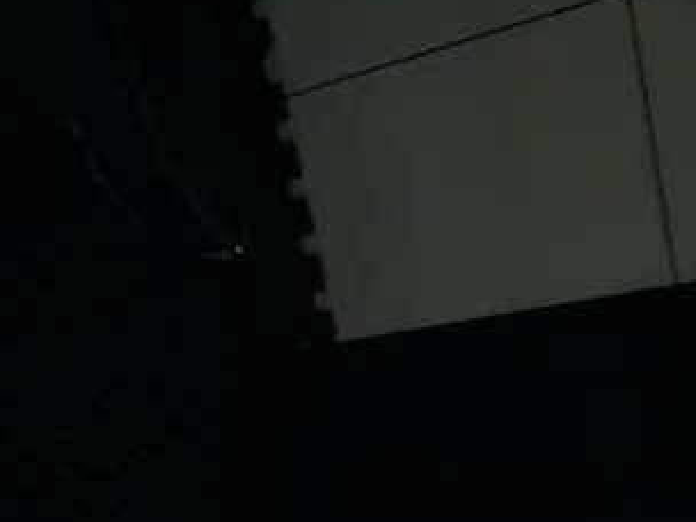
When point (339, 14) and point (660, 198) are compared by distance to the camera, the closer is point (660, 198).
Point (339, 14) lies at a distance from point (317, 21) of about 1.0 in.
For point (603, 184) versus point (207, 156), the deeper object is point (603, 184).
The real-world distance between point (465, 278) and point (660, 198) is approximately 7.6 in.
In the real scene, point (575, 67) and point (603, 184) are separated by 3.9 in, point to point.
